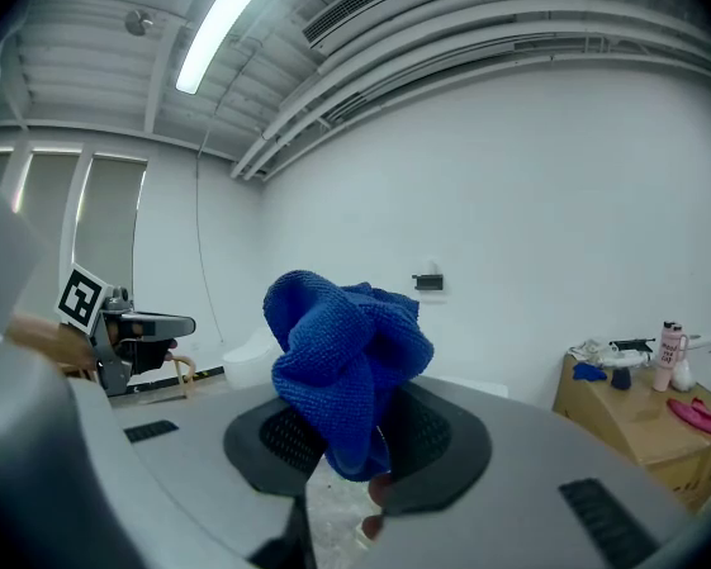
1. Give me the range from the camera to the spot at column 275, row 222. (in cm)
approx. 216.3 cm
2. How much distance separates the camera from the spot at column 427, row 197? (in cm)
approx. 108.8 cm
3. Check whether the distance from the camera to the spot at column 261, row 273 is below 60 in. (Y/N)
N
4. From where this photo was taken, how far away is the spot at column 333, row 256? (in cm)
approx. 159.9 cm
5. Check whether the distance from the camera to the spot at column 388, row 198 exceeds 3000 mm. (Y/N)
N
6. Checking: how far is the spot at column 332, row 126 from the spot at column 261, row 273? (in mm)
approx. 1915 mm
